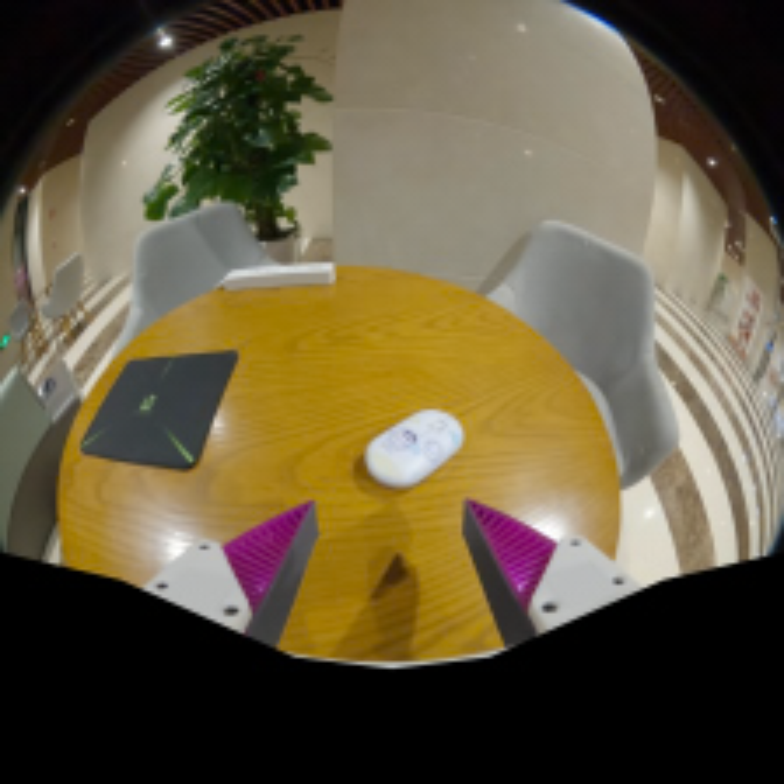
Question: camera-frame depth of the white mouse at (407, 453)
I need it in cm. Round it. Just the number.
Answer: 27

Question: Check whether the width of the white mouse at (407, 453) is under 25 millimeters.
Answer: No.

